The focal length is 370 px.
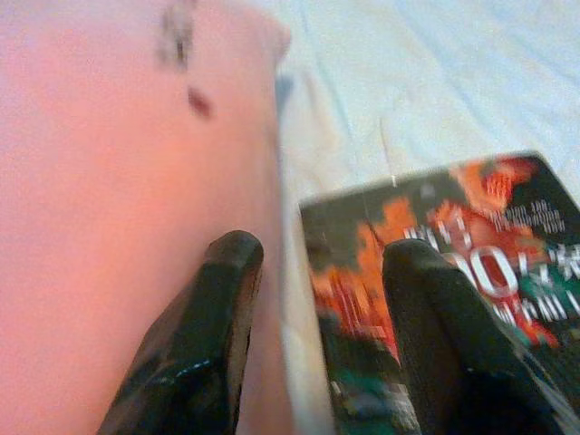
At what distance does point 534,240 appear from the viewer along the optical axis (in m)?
0.204

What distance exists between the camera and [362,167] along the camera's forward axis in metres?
0.264

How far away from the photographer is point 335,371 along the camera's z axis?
183 mm

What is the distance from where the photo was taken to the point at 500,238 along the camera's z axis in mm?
209

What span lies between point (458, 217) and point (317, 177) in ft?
0.315

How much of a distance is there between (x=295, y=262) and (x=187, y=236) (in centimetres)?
12.5

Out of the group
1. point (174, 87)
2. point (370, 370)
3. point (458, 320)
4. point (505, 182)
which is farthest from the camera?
point (505, 182)

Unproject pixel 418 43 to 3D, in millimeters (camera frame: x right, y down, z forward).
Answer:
(113, -162, 341)

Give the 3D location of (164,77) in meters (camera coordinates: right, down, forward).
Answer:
(-0.047, -0.051, 0.135)

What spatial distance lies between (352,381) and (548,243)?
12.9cm

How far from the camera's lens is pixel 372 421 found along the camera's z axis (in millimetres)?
166

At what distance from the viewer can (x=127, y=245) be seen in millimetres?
93

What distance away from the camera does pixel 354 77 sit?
326 millimetres

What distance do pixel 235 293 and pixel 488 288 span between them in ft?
0.548

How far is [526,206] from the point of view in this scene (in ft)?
0.715

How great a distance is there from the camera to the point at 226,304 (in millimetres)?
67

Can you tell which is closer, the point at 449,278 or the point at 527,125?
the point at 449,278

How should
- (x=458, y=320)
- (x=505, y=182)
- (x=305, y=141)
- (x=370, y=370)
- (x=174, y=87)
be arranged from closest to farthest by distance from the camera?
(x=458, y=320) → (x=174, y=87) → (x=370, y=370) → (x=505, y=182) → (x=305, y=141)

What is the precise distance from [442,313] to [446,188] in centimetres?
18.9

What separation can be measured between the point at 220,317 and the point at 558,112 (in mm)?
297

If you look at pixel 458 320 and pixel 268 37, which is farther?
pixel 268 37

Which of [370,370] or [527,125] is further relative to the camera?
[527,125]

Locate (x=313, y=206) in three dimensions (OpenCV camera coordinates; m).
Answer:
(0.012, -0.009, 0.249)
